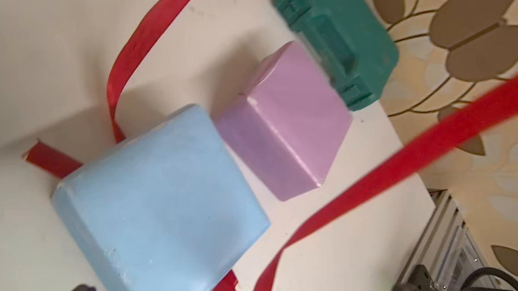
I'm about to grab the lilac box at x=283, y=126. How wide is it in centimetres? Leave out the unit. 14.6
The light-blue paper-wrapped box at x=162, y=212 or the lilac box at x=283, y=126, which one's closer? light-blue paper-wrapped box
